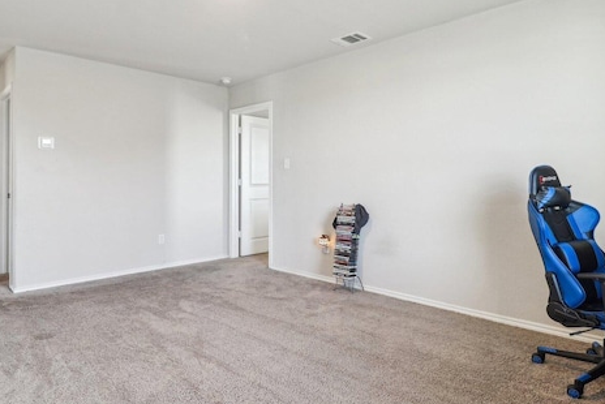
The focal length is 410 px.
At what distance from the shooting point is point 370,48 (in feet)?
13.6

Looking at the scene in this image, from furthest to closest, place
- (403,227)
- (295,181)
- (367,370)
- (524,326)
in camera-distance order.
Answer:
1. (295,181)
2. (403,227)
3. (524,326)
4. (367,370)

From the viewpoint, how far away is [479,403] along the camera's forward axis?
2208mm

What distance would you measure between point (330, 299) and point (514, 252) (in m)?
1.63

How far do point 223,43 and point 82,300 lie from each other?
2808 mm

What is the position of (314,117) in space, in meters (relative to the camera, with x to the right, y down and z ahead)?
(0.13, -0.97, 4.72)

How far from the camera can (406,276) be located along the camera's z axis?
4009mm

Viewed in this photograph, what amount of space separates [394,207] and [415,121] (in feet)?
2.74

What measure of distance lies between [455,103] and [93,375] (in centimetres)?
336

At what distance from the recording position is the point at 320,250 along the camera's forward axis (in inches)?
188

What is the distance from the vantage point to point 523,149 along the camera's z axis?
3.23 metres

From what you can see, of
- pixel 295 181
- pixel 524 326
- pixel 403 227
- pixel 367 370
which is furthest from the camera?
pixel 295 181

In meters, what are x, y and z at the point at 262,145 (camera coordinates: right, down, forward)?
(-0.62, -0.87, 6.26)

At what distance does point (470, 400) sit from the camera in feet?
7.31

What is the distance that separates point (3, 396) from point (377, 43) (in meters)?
3.98

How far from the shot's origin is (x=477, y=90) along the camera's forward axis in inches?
136

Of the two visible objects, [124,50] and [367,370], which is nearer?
[367,370]

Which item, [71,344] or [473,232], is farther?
[473,232]

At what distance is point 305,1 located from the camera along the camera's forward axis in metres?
3.08

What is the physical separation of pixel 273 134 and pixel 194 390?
11.4 feet

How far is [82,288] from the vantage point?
422cm

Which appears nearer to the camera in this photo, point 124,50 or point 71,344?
point 71,344

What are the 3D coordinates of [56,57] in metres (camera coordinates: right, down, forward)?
(-2.63, -1.54, 4.18)
